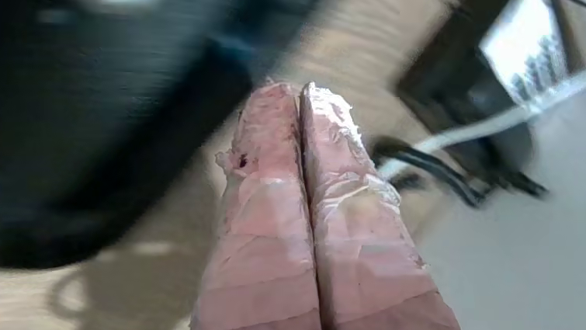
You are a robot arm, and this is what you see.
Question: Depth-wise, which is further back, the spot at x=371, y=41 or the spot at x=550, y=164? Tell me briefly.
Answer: the spot at x=550, y=164

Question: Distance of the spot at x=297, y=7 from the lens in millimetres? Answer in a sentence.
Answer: I'd say 194 mm.

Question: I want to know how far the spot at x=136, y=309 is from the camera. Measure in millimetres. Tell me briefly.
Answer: Around 425 mm.

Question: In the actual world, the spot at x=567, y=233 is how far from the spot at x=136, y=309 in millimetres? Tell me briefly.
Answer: About 439 mm.

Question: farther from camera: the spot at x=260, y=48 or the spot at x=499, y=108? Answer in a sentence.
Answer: The spot at x=499, y=108 lies farther out.

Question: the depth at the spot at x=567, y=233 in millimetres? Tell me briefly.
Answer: About 547 mm.

